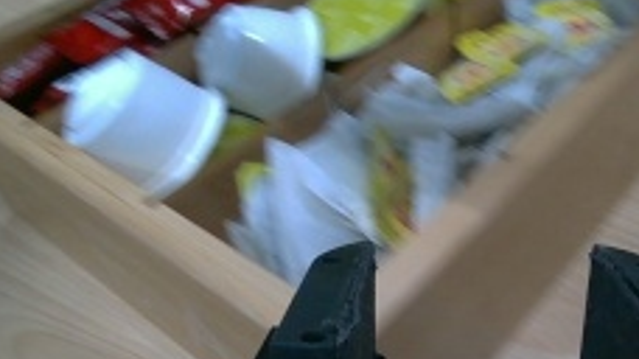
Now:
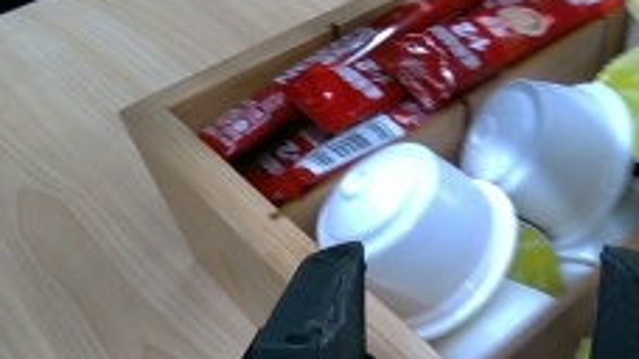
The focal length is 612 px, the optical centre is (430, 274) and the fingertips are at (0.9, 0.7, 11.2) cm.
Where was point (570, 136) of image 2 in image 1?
[267, 43]
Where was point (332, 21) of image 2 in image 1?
out of view
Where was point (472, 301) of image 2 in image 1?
[185, 164]
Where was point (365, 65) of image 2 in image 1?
[116, 15]
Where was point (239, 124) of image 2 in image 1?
[13, 72]
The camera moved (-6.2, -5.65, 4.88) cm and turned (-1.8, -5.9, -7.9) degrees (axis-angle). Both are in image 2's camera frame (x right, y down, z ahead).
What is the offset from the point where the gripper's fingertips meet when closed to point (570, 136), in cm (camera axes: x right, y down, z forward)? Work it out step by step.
Match in image 1: (267, 43)
Lens distortion: small
Without the rotation = (267, 43) rotated by (1.8, 5.9, 7.9) degrees = (365, 10)
Parallax in x = 365 - 570 = -205 px
Pixels from centre = 365 - 430 = -65 px
Depth = (focal length * move right - pixels from centre * move ahead) / parallax = (612 * (-6.2) - (-65) * 4.88) / (-205) = (-3794.4 - (-317.2)) / (-205) = -3477.2 / (-205) = 17.0 cm
Right of the camera = (x - centre x) * depth / focal length = (570 - 430) * 17.0 / 612 = 3.9 cm
Down from the camera = (y - centre y) * depth / focal length = (136 - 274) * 17.0 / 612 = -3.8 cm
From the fingertips = (right, down, depth) - fingertips = (3.9, -3.8, 17.0) - (0.9, 0.7, 11.2) = (3.0, -4.5, 5.8) cm
Would closing now pinch that exact spot? no
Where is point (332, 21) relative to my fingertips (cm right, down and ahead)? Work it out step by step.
Match in image 1: out of view, so can't triangulate
Depth by eye: about 22.4 cm
Right of the camera = (x - centre x) * depth / focal length = (332 - 430) * 22.4 / 612 = -3.6 cm
Down from the camera = (y - centre y) * depth / focal length = (21 - 274) * 22.4 / 612 = -9.3 cm
From the fingertips = (right, down, depth) - fingertips = (-3.6, -9.3, 22.4) - (0.9, 0.7, 11.2) = (-4.5, -10.0, 11.2) cm
Would closing now pinch that exact spot? no
